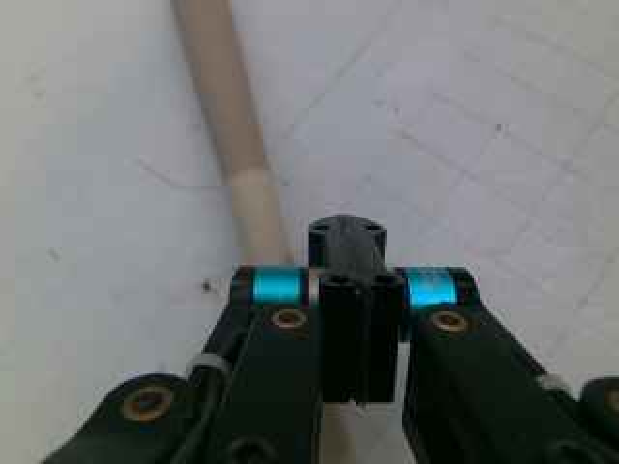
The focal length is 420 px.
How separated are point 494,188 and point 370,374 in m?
0.086

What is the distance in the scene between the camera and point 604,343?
4.48 inches

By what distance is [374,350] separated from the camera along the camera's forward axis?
6.9cm

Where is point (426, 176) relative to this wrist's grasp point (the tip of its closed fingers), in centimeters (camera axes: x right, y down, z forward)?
(3.0, -2.5, 2.2)

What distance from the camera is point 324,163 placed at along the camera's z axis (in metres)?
0.141

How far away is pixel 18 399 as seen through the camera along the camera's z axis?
0.415 feet

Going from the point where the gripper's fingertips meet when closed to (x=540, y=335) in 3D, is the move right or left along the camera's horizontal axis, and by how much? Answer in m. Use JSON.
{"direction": "right", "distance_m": 0.056}

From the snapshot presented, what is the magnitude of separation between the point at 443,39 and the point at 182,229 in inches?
4.50

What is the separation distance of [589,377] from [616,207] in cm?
5.1

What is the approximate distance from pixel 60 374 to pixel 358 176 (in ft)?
0.368

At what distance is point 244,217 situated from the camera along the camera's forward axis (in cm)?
13.7

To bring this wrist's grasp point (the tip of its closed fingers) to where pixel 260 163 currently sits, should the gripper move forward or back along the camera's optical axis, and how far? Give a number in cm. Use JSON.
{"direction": "forward", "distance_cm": 2.9}

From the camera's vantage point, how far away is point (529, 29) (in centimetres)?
14.9

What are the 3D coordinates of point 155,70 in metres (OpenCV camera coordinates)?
(-0.060, -0.063, 0.162)

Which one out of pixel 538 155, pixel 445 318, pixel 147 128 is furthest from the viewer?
pixel 147 128

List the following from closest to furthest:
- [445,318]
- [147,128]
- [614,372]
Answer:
[445,318] → [614,372] → [147,128]

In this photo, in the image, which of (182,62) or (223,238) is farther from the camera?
(182,62)

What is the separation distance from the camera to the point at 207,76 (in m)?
0.156

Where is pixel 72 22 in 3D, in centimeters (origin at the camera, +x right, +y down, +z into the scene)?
(-10.2, -9.0, 17.7)

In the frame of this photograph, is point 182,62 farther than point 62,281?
Yes

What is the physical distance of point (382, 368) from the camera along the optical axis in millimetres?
70

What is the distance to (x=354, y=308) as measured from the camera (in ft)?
0.223

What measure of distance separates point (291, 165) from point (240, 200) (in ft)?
0.068

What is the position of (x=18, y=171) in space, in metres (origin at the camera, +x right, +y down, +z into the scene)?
(-0.109, -0.023, 0.155)

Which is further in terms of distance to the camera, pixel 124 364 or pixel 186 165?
pixel 186 165

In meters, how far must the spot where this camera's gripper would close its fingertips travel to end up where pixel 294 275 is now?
0.042

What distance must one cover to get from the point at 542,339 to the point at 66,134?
17.5 cm
